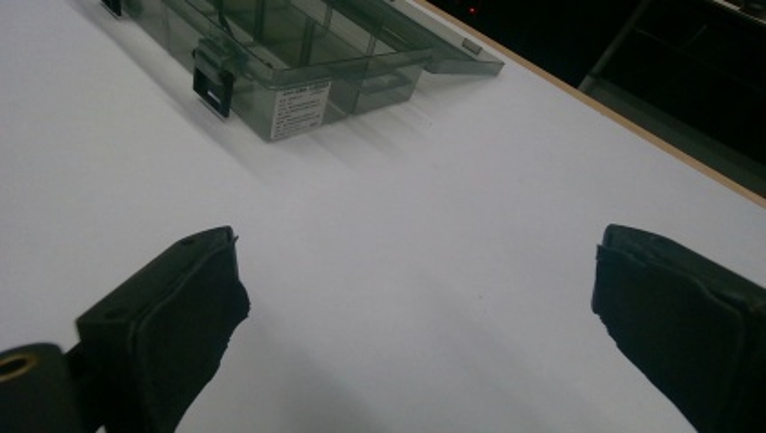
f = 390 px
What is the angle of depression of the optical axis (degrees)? 42 degrees
